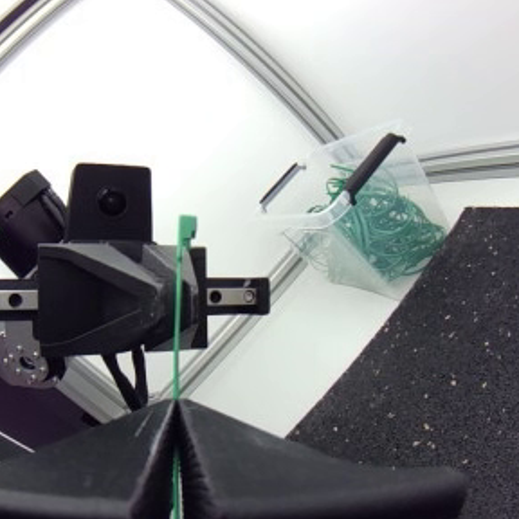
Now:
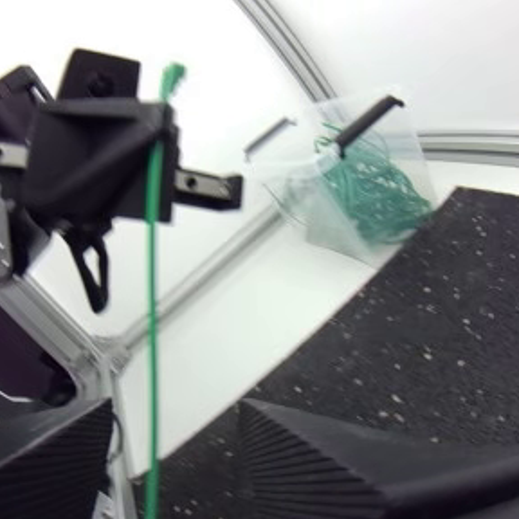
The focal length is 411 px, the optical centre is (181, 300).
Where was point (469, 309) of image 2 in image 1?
[488, 330]
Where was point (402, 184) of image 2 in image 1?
[414, 214]
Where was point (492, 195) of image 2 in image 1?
[500, 211]
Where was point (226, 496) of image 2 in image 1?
out of view
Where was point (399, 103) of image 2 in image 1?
[400, 140]
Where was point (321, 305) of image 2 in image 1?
[350, 343]
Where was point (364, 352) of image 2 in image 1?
[394, 385]
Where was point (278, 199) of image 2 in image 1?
[297, 244]
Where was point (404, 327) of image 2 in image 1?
[429, 356]
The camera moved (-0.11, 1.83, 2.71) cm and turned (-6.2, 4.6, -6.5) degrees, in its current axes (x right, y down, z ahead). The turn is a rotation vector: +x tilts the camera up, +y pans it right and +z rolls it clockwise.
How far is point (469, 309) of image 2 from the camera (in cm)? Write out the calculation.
Match in image 1: (488, 330)
Lens distortion: too large to triangulate
Depth by eye ≈ 31.9 cm
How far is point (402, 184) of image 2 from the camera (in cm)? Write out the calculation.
Match in image 1: (414, 214)
Lens distortion: too large to triangulate
Depth by eye ≈ 45.4 cm
